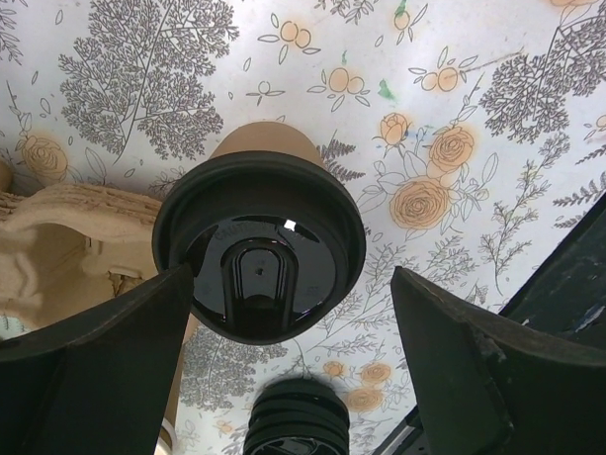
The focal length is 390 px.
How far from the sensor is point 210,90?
21.5 cm

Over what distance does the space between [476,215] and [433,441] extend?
0.623 ft

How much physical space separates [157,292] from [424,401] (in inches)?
3.37

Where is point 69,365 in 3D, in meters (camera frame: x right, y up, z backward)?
(-0.043, -0.025, -0.069)

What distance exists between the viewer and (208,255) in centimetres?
14.5

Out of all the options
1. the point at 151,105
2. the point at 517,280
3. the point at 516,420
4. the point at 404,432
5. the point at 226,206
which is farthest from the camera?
the point at 404,432

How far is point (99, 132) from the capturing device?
0.736ft

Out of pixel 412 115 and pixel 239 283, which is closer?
pixel 239 283

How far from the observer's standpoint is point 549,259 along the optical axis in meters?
0.29

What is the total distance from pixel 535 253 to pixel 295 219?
0.23 metres

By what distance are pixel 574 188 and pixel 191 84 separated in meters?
0.25

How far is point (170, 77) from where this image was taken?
0.21 m

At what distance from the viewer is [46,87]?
210 mm

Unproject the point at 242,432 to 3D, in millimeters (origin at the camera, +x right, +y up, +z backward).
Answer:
(-63, -212, -398)

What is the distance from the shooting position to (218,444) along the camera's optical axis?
40.9 centimetres

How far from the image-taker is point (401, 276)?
14.1cm

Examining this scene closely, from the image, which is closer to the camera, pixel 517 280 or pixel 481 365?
pixel 481 365

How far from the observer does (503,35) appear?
0.21 meters

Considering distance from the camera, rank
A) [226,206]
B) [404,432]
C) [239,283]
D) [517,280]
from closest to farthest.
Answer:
[226,206] → [239,283] → [517,280] → [404,432]

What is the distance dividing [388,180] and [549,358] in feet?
0.63

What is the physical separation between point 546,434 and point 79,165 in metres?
0.26

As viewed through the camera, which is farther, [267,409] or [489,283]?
[267,409]

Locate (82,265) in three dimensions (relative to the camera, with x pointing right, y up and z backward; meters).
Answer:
(-0.139, -0.024, -0.240)
